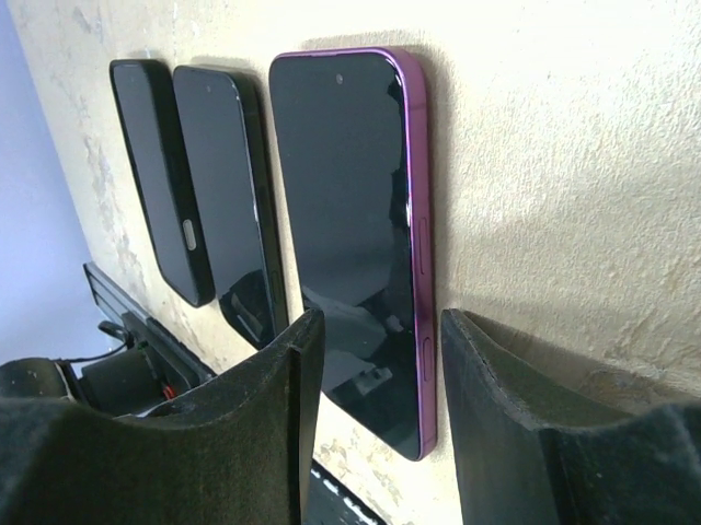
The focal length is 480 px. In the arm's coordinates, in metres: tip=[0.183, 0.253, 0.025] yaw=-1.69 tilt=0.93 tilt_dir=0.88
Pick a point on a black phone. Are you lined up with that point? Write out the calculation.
Black phone: at (217, 93)
Spot straight below the gripper: (401, 310)
Gap right in the picture: about -0.109 m
Gap up in the picture: about 0.060 m
Picture right, in the arm's axes = (cos(yaw), sin(yaw)) = (cos(-1.69), sin(-1.69)) = (-0.119, -0.993)
Picture up, in the arm's axes = (-sin(yaw), cos(yaw)) = (0.993, -0.119)
Move = gap right * picture right + gap up * picture up = -0.109 * (-0.119, -0.993) + 0.060 * (0.993, -0.119) = (0.073, 0.101) m
Goal = tip + move = (0.183, 0.253) + (0.073, 0.101) = (0.256, 0.354) m
Length of the move = sqrt(0.073^2 + 0.101^2) = 0.125 m
Lined up (within 0.02 m)? 0.125 >= 0.02, so no
